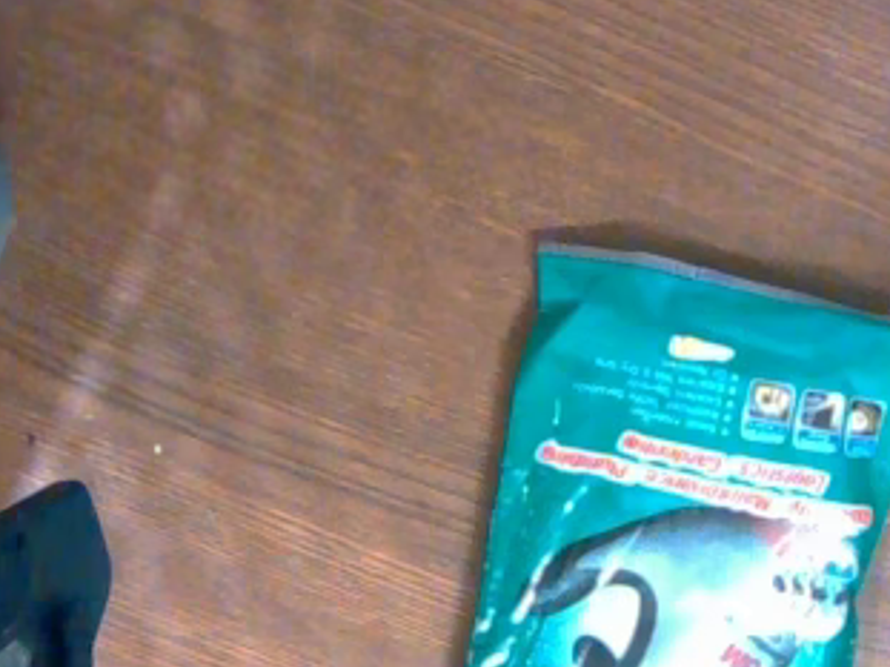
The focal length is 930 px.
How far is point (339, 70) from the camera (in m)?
0.34
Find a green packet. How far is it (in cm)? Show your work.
Position in the image: (716, 390)
Endpoints: (502, 474), (876, 542)
Apparent span = √((876 - 502)² + (542 - 474)²) = 380 px
Physical span ≈ 12.9 cm
Depth = focal length × physical span / apparent span = 930 × 12.9 / 380 = 31.6 cm
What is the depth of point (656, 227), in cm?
34.1
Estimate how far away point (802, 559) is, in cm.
30.9
